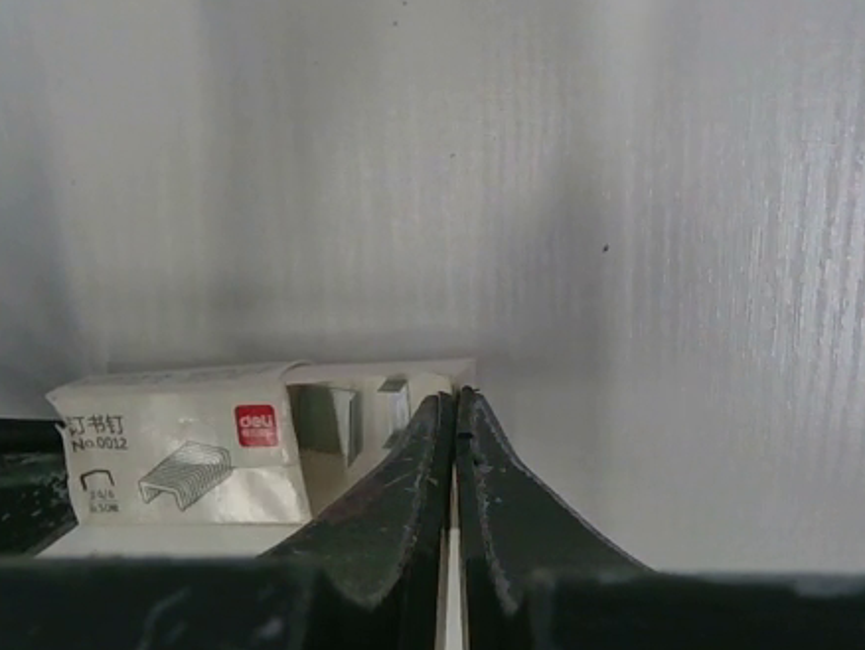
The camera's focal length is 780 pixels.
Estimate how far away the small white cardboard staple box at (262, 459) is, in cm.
15.3
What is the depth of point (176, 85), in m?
0.154
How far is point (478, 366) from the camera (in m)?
0.154
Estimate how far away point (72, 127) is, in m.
0.161
